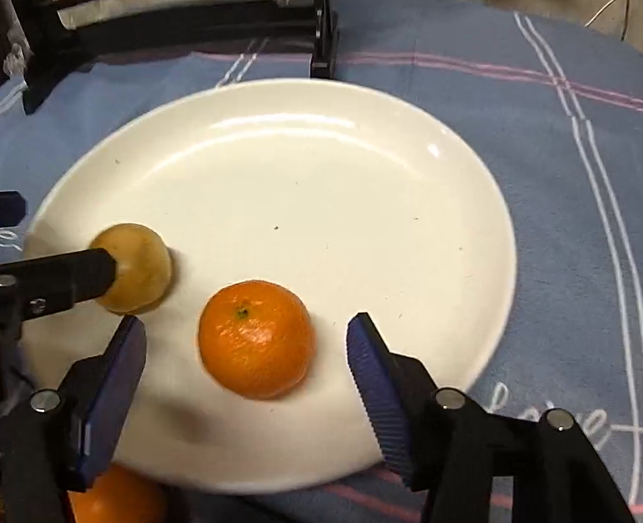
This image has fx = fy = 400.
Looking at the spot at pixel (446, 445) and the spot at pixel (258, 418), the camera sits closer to the spot at pixel (446, 445).
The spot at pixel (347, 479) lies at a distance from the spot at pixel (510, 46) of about 39.4cm.
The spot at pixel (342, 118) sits 25.3cm from the camera.
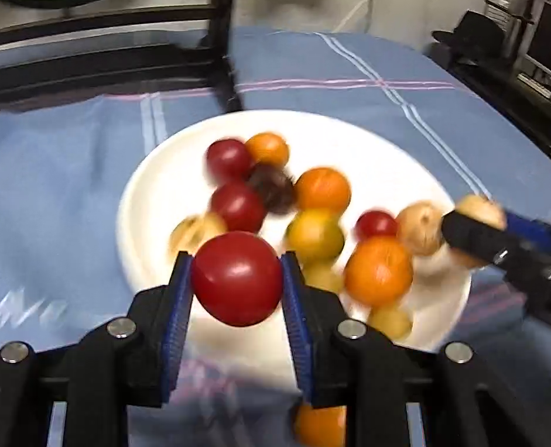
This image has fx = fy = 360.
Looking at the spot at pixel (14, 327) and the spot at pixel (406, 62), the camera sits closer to the spot at pixel (14, 327).
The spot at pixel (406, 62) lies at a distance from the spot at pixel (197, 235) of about 51.1cm.
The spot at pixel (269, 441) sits 17.3cm from the camera.
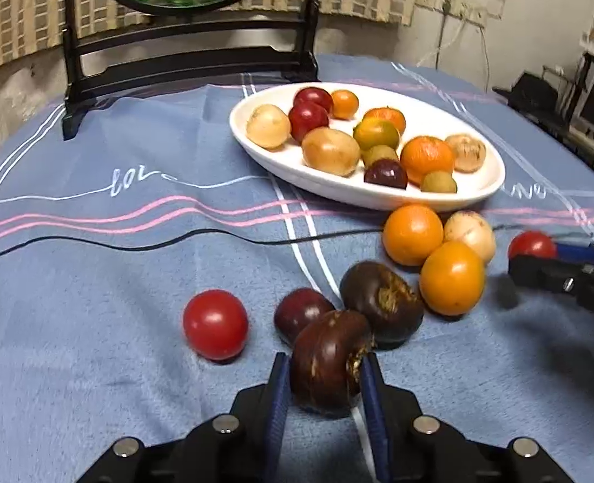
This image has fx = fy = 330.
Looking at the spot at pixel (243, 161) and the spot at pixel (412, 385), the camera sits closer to the spot at pixel (412, 385).
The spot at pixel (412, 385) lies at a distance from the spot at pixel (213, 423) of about 10.4cm.
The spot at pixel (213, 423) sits 7.4cm from the camera.
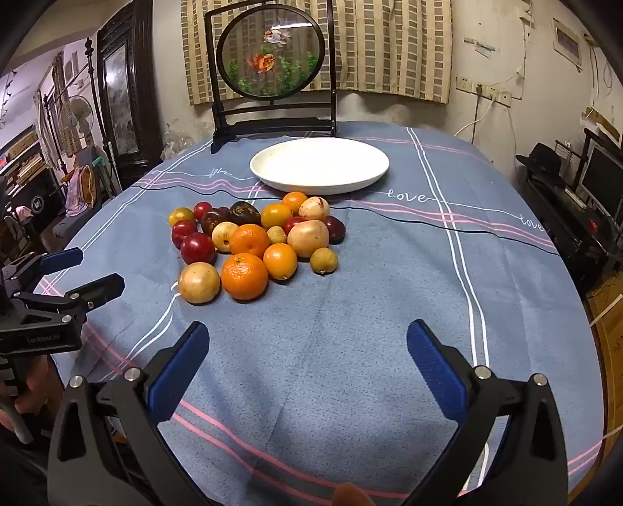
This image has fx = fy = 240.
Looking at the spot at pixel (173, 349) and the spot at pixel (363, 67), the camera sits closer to the spot at pixel (173, 349).
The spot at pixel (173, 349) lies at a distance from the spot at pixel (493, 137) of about 148.2cm.
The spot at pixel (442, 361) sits 7.1cm from the camera.
